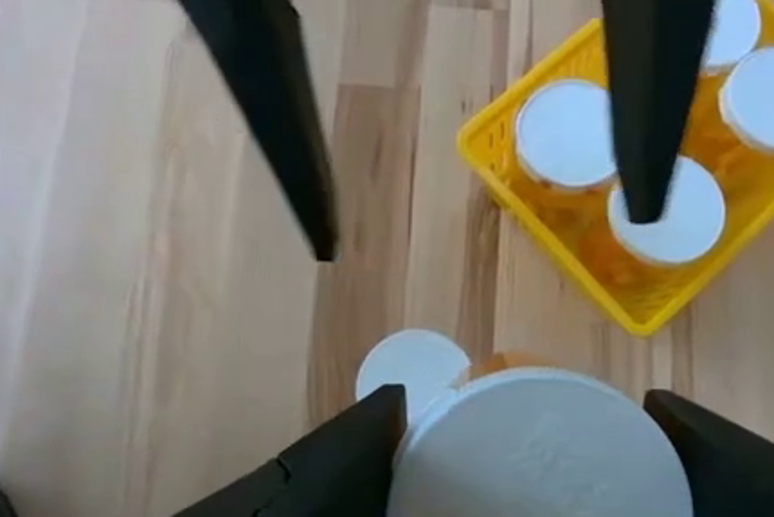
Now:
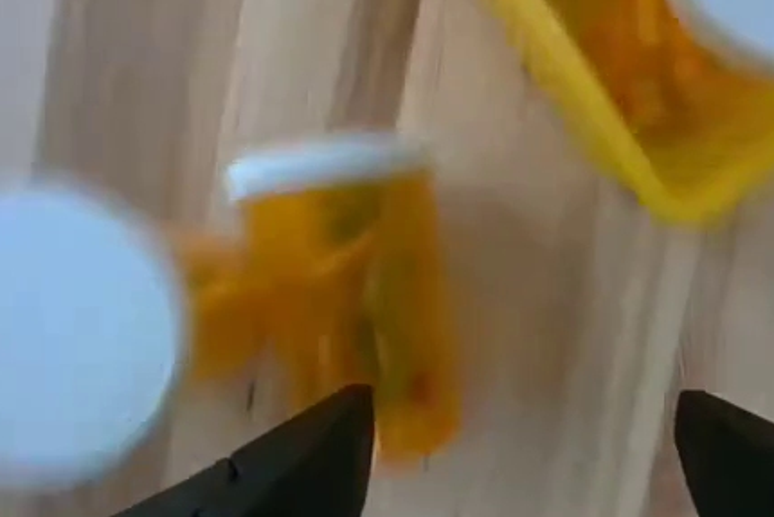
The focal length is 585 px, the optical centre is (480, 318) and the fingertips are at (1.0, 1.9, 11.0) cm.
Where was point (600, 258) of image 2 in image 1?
[615, 361]
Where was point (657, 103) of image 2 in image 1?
[628, 272]
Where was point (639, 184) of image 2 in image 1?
[624, 321]
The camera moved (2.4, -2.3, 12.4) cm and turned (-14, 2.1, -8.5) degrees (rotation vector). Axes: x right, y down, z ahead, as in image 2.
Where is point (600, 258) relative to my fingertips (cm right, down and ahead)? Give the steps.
Match in image 1: (615, 361)
Lens distortion: small
With the camera's turn undone = (615, 361) rotated by (14, -2.1, 8.5) degrees = (596, 236)
Parallax in y = 236 - 258 = -22 px
Pixels from centre = 236 - 318 = -82 px
Depth = (focal length * move down - pixels from centre * move ahead) / parallax = (585 * (-2.3) - (-82) * 12.4) / (-22) = (-1345.5 - (-1016.8)) / (-22) = -328.7 / (-22) = 14.9 cm
Right of the camera = (x - centre x) * depth / focal length = (600 - 480) * 14.9 / 585 = 3.1 cm
Down from the camera = (y - centre y) * depth / focal length = (258 - 318) * 14.9 / 585 = -1.5 cm
Offset = (right, down, depth) - fingertips = (3.1, -1.5, 14.9) - (1.0, 1.9, 11.0) = (2.1, -3.4, 3.9) cm
Would closing now pinch that exact spot? no
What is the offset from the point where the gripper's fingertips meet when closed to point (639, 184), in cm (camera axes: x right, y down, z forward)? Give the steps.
Match in image 1: (624, 321)
Lens distortion: small
With the camera's turn undone = (624, 321) rotated by (14, -2.1, 8.5) degrees = (613, 197)
Parallax in x = 613 - 639 = -26 px
Pixels from centre = 613 - 480 = 133 px
Depth = (focal length * move right - pixels from centre * move ahead) / parallax = (585 * 2.4 - 133 * 12.4) / (-26) = (1404 - 1649.2) / (-26) = -245.2 / (-26) = 9.4 cm
Right of the camera = (x - centre x) * depth / focal length = (639 - 480) * 9.4 / 585 = 2.6 cm
Down from the camera = (y - centre y) * depth / focal length = (184 - 318) * 9.4 / 585 = -2.2 cm
Offset = (right, down, depth) - fingertips = (2.6, -2.2, 9.4) - (1.0, 1.9, 11.0) = (1.6, -4.1, -1.6) cm
Would closing now pinch that exact spot? no
